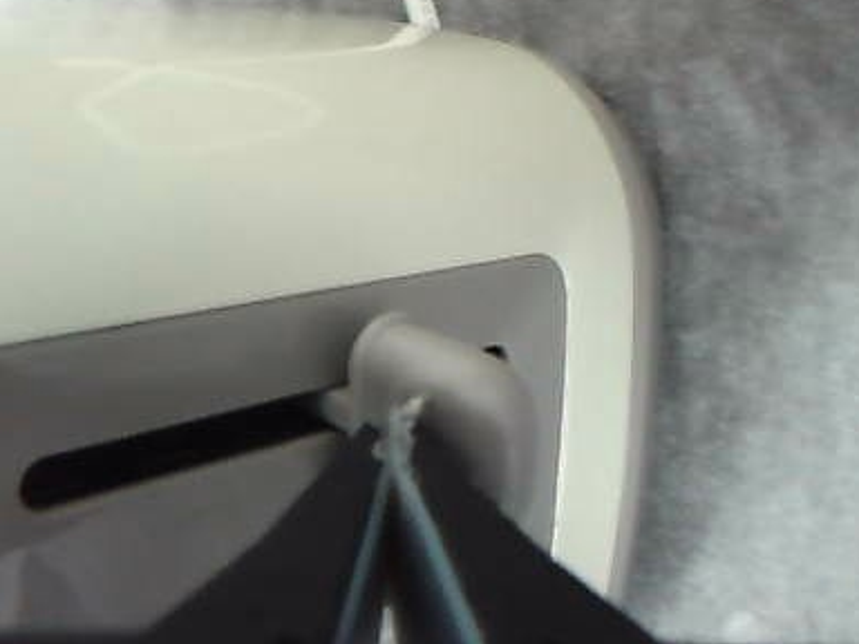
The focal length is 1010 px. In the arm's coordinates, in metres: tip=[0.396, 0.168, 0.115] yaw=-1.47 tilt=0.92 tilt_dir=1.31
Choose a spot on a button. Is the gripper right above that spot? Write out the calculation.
Button: pixel (432, 376)
Going straight down, the gripper lands at: (521, 464)
Error right in the image ~ -0.008 m
Error up in the image ~ 0.012 m
Image right, in the arm's axes = (cos(yaw), sin(yaw)) = (cos(-1.47), sin(-1.47)) = (0.101, -0.995)
Image up, in the arm's axes = (-sin(yaw), cos(yaw)) = (0.995, 0.101)
Move = error right * image right + error up * image up = -0.008 * (0.101, -0.995) + 0.012 * (0.995, 0.101) = (0.011, 0.009) m
New position = tip + move = (0.396, 0.168) + (0.011, 0.009) = (0.407, 0.177) m
Length of the move = sqrt(0.011**2 + 0.009**2) = 0.014 m
Lined up (within 0.02 m)? 0.014 < 0.02, so yes
